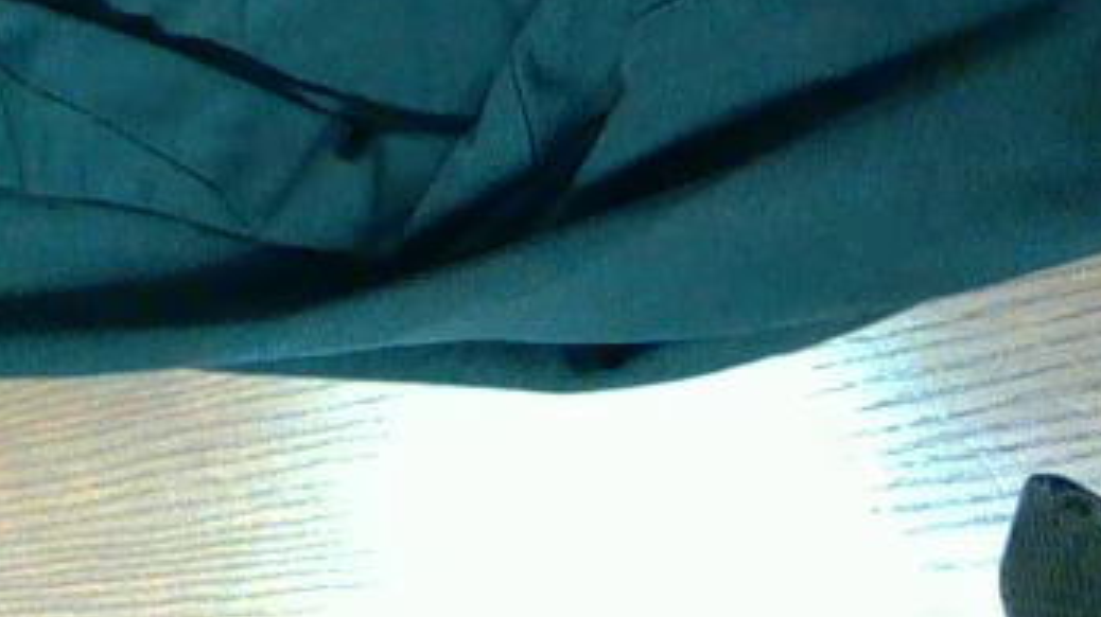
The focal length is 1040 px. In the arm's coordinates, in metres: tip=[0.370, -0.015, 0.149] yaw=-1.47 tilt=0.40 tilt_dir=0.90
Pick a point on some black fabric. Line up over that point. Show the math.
Black fabric: at (55, 84)
Where the gripper would land: (684, 238)
Offset right in the picture ≈ -0.174 m
Offset up in the picture ≈ 0.030 m
Picture right, in the arm's axes = (cos(yaw), sin(yaw)) = (cos(-1.47), sin(-1.47)) = (0.101, -0.995)
Picture up, in the arm's axes = (-sin(yaw), cos(yaw)) = (0.995, 0.101)
Move = offset right × picture right + offset up × picture up = -0.174 × (0.101, -0.995) + 0.030 × (0.995, 0.101) = (0.012, 0.176) m
Goal = tip + move = (0.370, -0.015) + (0.012, 0.176) = (0.382, 0.161) m
Distance to move = √(0.012² + 0.176²) = 0.176 m
Lined up before moving (within 0.02 m)? 0.176 ≥ 0.02, so no
